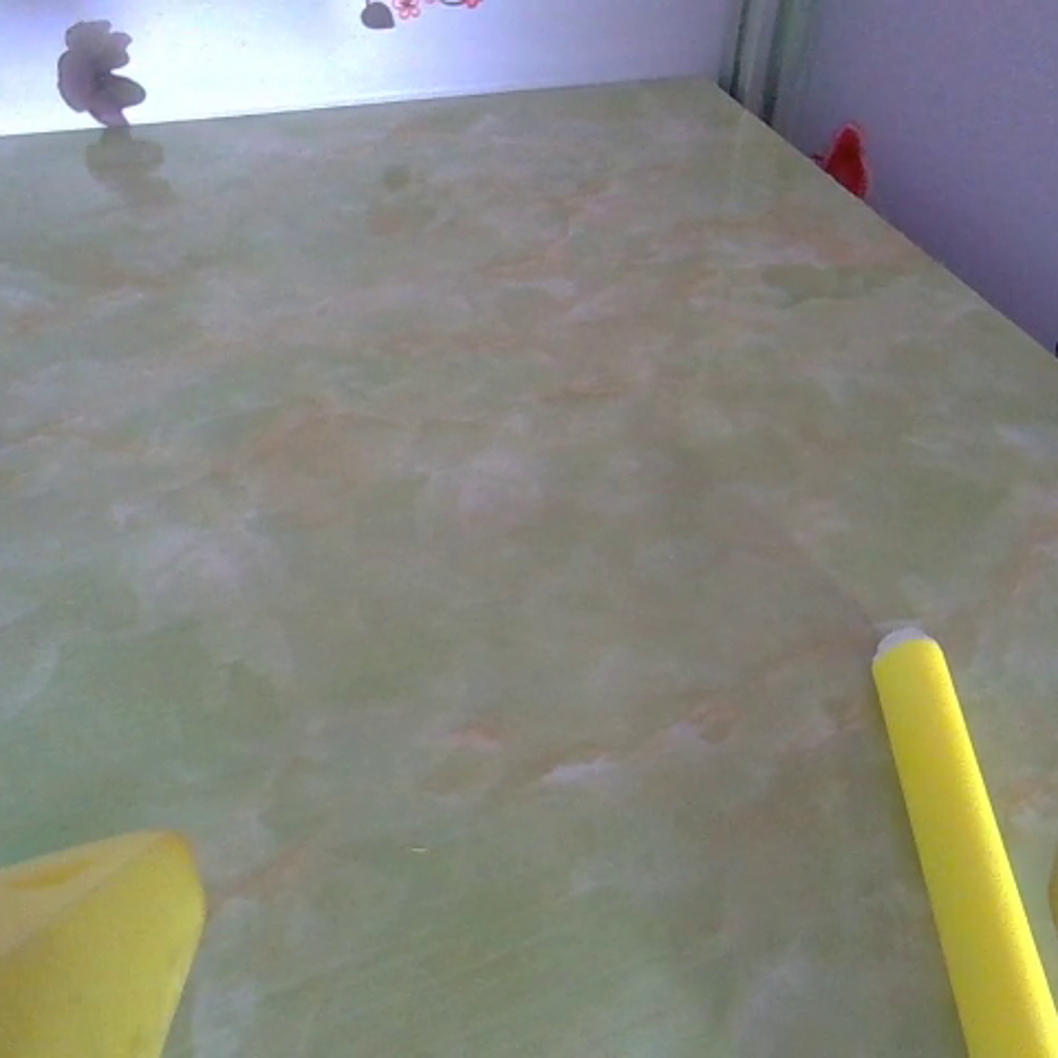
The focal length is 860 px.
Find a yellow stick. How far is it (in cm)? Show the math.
Position in the image: (968, 860)
Edges: (921, 863), (1001, 838)
Size in the image = sqrt((1001 - 921)^2 + (863 - 838)^2) = 84 px
Actual size: about 1.5 cm
Distance = focal length * actual size / size in the image = 860 * 1.5 / 84 = 15.4 cm
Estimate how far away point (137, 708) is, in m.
0.180
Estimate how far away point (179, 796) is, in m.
0.167
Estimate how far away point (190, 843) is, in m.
0.161
